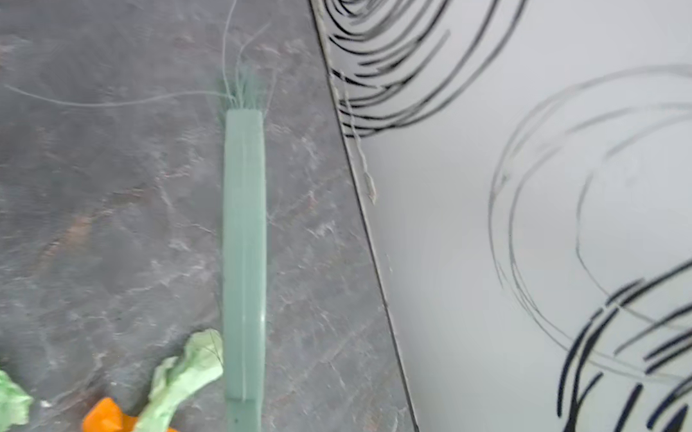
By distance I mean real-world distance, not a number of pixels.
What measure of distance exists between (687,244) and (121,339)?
0.365 meters

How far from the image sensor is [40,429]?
194 millimetres

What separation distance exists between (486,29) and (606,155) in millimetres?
128

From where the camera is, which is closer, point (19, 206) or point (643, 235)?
point (19, 206)

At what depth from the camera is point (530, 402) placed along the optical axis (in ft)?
1.359

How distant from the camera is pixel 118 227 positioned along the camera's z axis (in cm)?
24.4

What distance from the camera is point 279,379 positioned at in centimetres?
31.4

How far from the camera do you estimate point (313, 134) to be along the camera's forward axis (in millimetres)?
390

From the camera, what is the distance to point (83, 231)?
22.8cm

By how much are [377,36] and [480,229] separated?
0.657 ft

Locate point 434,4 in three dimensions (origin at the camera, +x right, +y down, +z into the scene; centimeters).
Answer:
(6.9, -17.1, 41.7)

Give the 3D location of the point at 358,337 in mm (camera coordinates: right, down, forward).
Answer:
(7, 100, 384)

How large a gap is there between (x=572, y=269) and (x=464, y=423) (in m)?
0.179

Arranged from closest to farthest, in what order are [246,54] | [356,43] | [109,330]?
1. [109,330]
2. [246,54]
3. [356,43]

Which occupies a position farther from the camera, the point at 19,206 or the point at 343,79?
the point at 343,79

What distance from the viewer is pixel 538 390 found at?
16.12 inches

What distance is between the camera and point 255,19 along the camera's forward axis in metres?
0.363
